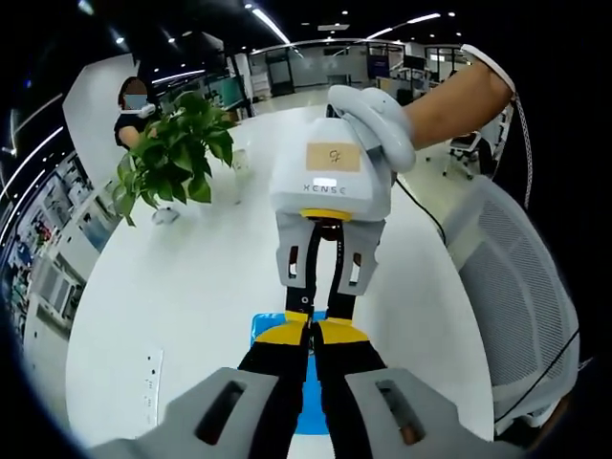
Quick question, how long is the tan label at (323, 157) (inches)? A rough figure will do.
1 in
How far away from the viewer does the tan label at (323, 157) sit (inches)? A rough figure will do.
4 in
